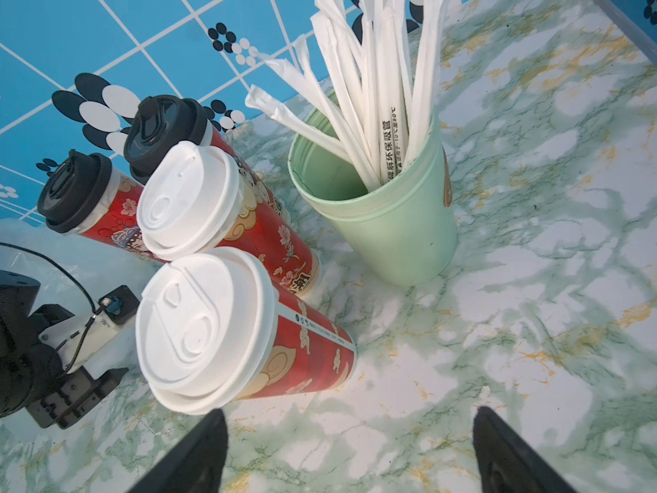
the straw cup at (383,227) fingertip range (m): 0.133
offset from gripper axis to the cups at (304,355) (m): left 0.025; down 0.049
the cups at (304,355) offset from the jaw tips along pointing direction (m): 0.080
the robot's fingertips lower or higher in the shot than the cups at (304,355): lower
